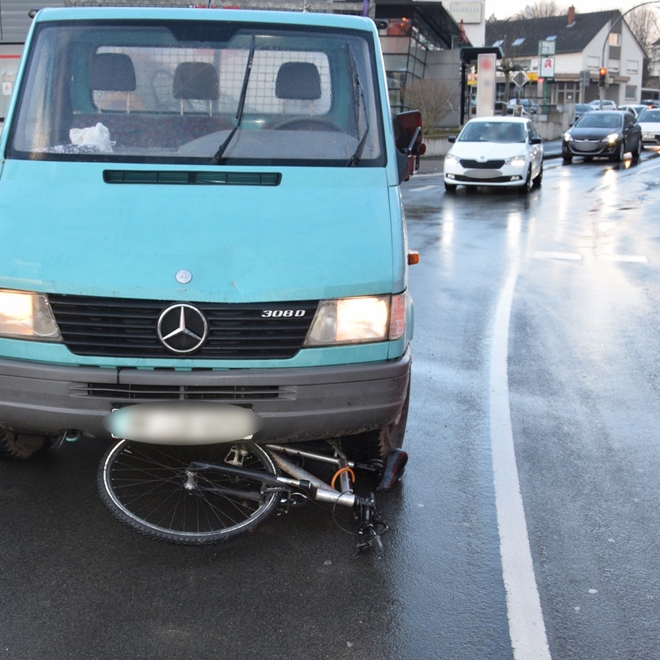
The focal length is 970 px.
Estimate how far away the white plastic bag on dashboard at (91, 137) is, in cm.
484.4
